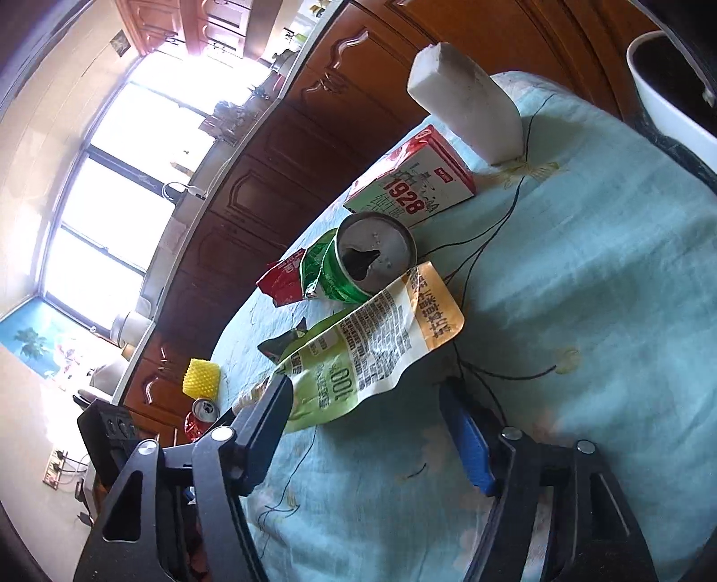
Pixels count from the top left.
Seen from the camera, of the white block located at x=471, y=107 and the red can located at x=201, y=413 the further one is the red can.
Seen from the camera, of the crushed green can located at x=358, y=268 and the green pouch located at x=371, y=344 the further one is the crushed green can.
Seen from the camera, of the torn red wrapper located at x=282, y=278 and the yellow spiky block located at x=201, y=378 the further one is the yellow spiky block.
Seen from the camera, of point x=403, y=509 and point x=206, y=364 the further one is point x=206, y=364.
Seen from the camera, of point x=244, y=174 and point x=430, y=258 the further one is point x=244, y=174.
